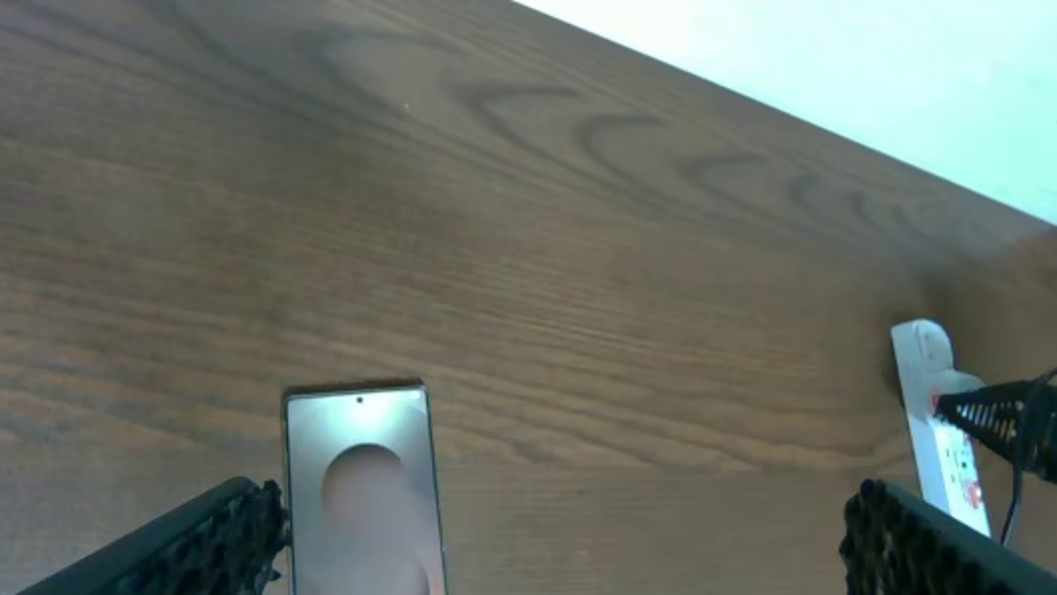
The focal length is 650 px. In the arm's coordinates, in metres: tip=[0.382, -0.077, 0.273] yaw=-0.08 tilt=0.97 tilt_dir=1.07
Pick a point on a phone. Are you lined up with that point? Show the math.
Phone: at (365, 525)
Spot straight below the gripper: (267, 542)
Gap right in the image ≈ 0.044 m
Gap up in the image ≈ 0.010 m
Image right, in the arm's axes = (cos(yaw), sin(yaw)) = (cos(-0.08), sin(-0.08)) = (0.997, -0.080)
Image up, in the arm's axes = (-sin(yaw), cos(yaw)) = (0.080, 0.997)
Move = gap right · image right + gap up · image up = 0.044 · (0.997, -0.080) + 0.010 · (0.080, 0.997) = (0.045, 0.006) m
New position = tip + move = (0.382, -0.077) + (0.045, 0.006) = (0.427, -0.071) m
Distance to move = √(0.045² + 0.006²) = 0.045 m
Lined up (within 0.02 m)? 0.045 ≥ 0.02, so no
